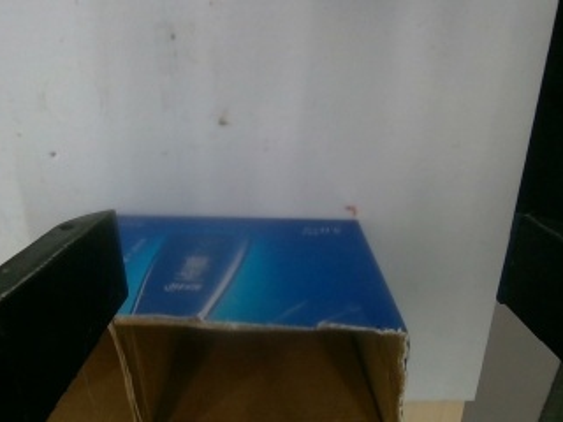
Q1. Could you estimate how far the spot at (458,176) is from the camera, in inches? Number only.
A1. 13

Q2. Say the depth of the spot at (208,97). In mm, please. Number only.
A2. 311

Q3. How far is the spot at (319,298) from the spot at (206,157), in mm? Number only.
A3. 169

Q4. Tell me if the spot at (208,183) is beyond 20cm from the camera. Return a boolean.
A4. True

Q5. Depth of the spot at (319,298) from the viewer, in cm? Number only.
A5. 22

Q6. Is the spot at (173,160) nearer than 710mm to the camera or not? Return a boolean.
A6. True

